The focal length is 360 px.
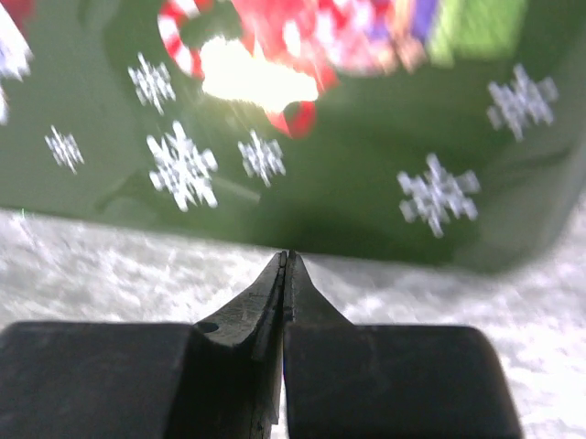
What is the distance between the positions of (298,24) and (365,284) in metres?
0.124

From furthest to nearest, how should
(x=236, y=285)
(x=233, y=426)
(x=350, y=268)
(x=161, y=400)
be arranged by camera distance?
(x=236, y=285) > (x=350, y=268) > (x=233, y=426) > (x=161, y=400)

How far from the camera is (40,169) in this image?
89mm

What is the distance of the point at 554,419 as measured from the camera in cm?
17.6

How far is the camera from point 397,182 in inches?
2.70

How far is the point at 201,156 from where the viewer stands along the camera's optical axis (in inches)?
2.98

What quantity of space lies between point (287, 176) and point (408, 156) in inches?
0.93

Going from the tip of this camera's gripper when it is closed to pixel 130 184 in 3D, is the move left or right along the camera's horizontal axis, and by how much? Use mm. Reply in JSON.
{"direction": "left", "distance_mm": 35}

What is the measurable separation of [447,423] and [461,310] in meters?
0.142

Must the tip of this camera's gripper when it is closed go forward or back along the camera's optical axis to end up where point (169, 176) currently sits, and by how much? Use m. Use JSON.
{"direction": "back", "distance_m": 0.069}

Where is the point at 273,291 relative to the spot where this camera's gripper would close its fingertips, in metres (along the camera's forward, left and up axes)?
(-0.048, 0.002, -0.002)

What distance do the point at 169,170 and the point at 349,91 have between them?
0.043 metres

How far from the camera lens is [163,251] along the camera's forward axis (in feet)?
0.587

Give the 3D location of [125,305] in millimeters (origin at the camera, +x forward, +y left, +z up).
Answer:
(207, 101, -51)

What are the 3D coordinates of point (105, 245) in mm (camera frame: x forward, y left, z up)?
(186, 101, -14)

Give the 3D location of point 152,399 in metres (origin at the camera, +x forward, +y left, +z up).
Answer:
(0.030, 0.012, -0.015)

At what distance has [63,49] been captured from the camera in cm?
7.0

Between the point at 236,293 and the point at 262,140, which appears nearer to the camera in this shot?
the point at 262,140

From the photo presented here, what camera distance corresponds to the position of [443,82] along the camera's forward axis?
0.187 ft

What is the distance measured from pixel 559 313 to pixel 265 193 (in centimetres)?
14.1

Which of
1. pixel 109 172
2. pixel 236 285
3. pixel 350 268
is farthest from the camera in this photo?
pixel 236 285

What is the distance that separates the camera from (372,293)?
16.2 cm

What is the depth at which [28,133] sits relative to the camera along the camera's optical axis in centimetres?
8.4

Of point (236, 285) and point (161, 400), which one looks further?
point (236, 285)

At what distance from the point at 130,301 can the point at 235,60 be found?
18.1 centimetres

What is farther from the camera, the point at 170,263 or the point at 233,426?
the point at 170,263

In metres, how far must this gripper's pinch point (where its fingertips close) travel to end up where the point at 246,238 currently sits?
0.066
